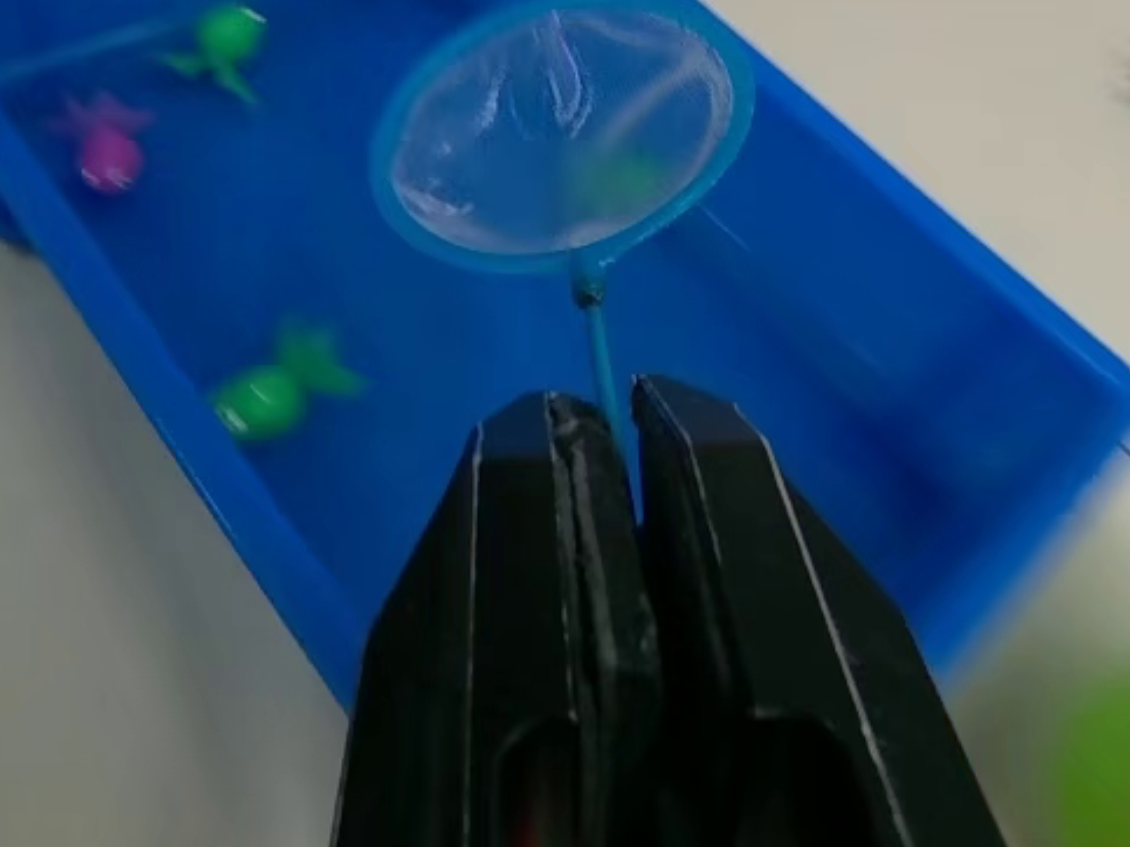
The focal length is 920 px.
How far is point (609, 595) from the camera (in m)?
0.07
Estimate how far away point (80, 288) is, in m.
0.20
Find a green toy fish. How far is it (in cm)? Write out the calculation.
Position in the image: (232, 29)
Edge pixels: (211, 77), (242, 6)
Span in the image = √((242 − 211)² + (77 − 6)²) = 77 px
Actual span ≈ 2.5 cm
Depth = focal length × actual span ÷ span in the image = 920 × 2.5 ÷ 77 = 29.9 cm
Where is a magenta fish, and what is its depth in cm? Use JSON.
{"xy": [106, 127], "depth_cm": 27.2}
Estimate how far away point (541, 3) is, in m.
0.20
